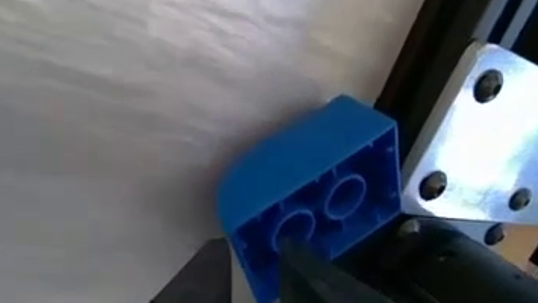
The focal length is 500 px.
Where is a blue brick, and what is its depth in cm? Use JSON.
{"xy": [312, 193], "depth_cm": 12.6}
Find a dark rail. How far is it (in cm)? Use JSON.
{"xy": [484, 28], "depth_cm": 12.9}
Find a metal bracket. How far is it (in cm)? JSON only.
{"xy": [526, 146], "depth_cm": 15.6}
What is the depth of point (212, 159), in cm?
12.8
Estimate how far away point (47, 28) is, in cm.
9.4
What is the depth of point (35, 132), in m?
0.103
